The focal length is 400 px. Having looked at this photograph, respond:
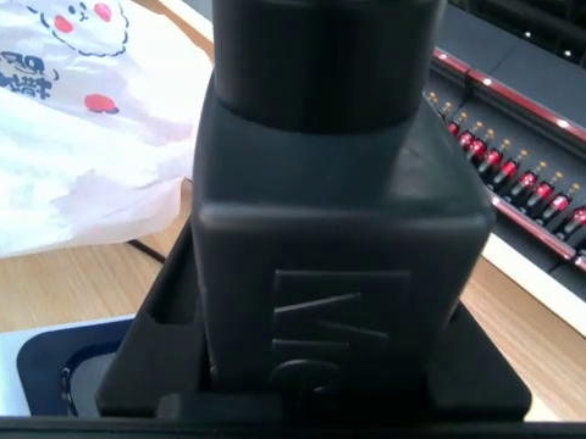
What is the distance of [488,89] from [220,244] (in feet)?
6.980

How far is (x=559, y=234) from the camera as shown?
1715 mm

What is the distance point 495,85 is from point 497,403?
2079 millimetres

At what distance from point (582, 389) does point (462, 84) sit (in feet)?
6.394

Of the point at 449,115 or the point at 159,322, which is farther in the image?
the point at 449,115

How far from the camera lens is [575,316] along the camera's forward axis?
0.323m

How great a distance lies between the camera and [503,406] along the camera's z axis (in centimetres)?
6.9

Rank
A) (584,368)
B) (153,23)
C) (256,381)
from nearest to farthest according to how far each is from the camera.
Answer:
(256,381), (153,23), (584,368)

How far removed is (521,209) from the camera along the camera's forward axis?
69.73 inches

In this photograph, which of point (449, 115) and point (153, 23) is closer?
point (153, 23)

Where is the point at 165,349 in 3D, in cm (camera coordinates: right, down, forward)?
(-2.3, 2.4, 7.1)

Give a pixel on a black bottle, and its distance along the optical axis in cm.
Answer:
(330, 232), 5.0 cm

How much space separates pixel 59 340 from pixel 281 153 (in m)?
0.072

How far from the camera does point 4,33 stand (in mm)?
270

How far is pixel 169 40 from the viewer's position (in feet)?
0.839

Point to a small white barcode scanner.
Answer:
[6,378]

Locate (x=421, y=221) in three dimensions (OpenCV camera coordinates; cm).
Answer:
(1.6, 0.0, 5.1)

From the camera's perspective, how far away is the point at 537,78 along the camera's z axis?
1881 millimetres

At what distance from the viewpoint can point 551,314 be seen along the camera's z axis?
1.138 feet
